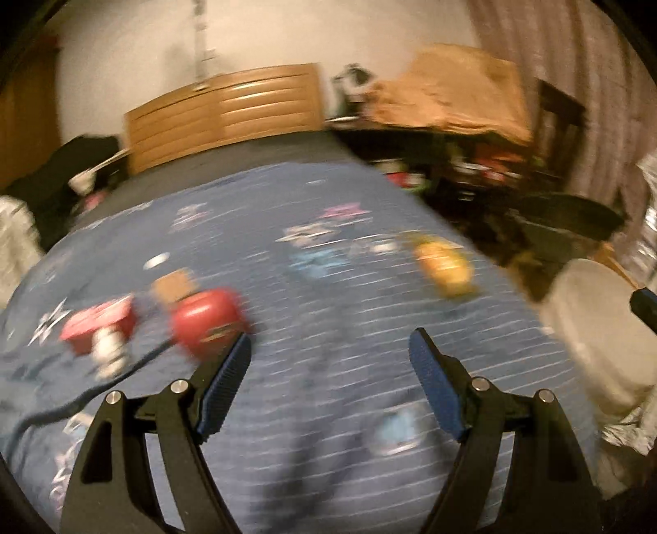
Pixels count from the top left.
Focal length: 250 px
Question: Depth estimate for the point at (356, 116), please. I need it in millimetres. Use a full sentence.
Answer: The point at (356, 116) has a depth from the camera of 1467 mm.

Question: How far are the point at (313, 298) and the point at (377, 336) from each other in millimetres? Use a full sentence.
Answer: Measured point to point, the point at (313, 298) and the point at (377, 336) are 83 mm apart.

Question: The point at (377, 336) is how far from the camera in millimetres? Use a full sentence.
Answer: In this image, the depth of the point at (377, 336) is roughly 225 mm.

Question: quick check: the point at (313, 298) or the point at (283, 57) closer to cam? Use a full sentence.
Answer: Of the point at (313, 298) and the point at (283, 57), nearest the camera position is the point at (313, 298).

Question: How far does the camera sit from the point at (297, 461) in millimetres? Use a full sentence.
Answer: The distance between the lens and the point at (297, 461) is 138 mm.

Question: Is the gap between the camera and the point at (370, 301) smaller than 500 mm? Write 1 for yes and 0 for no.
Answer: 1

